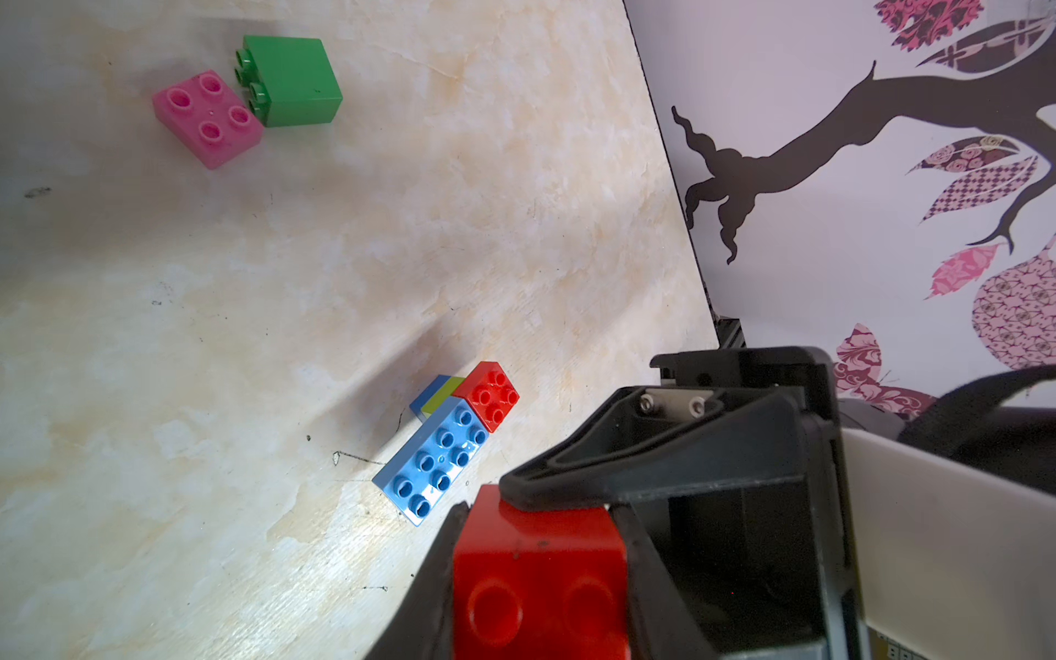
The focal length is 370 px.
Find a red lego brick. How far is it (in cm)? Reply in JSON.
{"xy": [540, 567], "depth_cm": 6.8}
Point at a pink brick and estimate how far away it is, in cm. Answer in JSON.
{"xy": [199, 108], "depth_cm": 18.6}
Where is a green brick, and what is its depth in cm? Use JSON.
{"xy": [284, 70], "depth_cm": 20.0}
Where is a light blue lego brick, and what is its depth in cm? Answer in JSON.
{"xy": [416, 477], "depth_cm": 20.8}
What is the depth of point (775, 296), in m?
0.604
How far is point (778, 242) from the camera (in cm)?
56.8
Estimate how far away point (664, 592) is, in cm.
6.5
